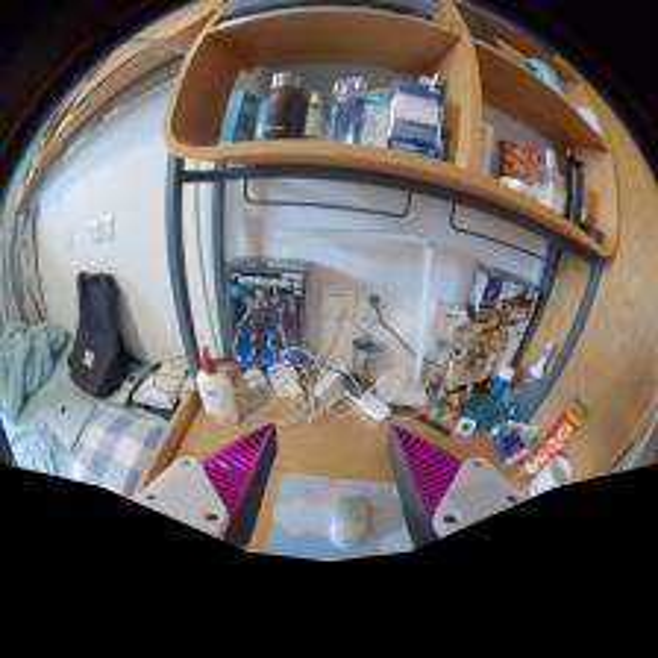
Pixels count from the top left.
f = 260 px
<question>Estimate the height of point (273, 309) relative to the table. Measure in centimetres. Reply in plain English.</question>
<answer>Its height is 20.3cm.</answer>
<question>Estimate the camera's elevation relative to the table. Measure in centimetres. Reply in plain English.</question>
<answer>The camera is at 49.0cm.</answer>
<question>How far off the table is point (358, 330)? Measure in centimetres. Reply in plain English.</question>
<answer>Its height is 13.0cm.</answer>
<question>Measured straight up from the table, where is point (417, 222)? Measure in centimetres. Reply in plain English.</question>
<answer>Its height is 42.9cm.</answer>
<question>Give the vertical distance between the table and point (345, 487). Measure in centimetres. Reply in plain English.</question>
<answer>It's 0.0cm up.</answer>
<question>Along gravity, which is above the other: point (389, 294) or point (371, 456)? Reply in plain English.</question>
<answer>It's point (389, 294).</answer>
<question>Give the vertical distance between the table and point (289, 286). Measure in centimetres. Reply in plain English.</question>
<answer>It's 26.3cm up.</answer>
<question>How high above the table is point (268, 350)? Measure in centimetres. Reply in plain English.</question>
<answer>Its height is 8.2cm.</answer>
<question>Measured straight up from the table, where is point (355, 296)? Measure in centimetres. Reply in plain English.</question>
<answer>Its height is 22.3cm.</answer>
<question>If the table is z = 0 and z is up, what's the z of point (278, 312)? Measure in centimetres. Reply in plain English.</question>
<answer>Its height is 19.7cm.</answer>
